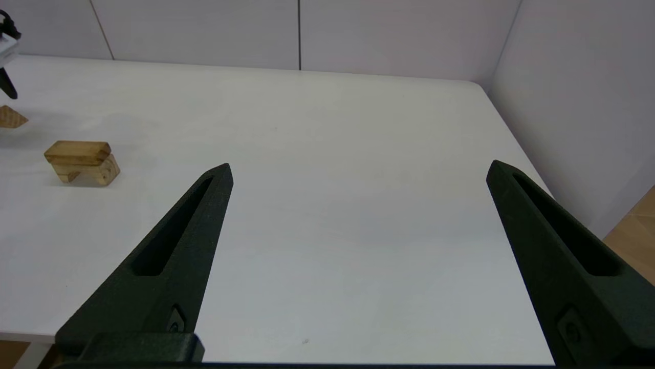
Prompt: Depth reading at the arched building blocks at (94, 173)? Tell me briefly.
Response: 374 mm from the camera.

Prompt: what is distance of pixel (123, 94) to the camera
Tell me briefly.
Response: 575 mm, roughly.

Prompt: How much distance separates the camera from the rectangular building blocks at (78, 152)? Tell me briefly.
Response: 362 mm.

